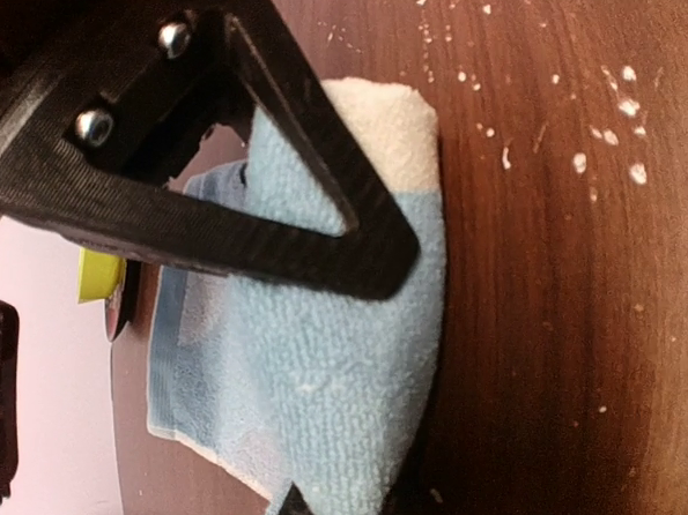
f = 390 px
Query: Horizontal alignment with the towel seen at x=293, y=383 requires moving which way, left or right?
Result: left
